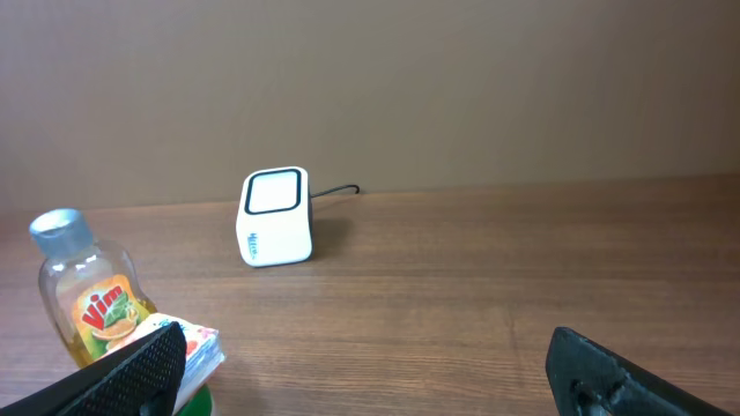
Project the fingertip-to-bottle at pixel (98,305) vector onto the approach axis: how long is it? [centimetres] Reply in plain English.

Roughly 14.8 centimetres.

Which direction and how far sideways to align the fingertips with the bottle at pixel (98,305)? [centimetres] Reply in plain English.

20.0 centimetres to the left, more or less.

